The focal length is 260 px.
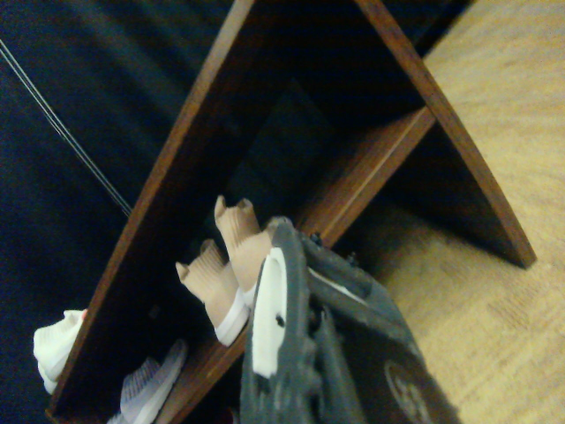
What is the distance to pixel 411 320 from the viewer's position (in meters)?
0.222

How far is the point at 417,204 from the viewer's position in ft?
0.978

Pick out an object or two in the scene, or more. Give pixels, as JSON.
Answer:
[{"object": "shelf", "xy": [372, 169]}]

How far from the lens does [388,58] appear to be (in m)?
0.161

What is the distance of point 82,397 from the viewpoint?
34.4 centimetres
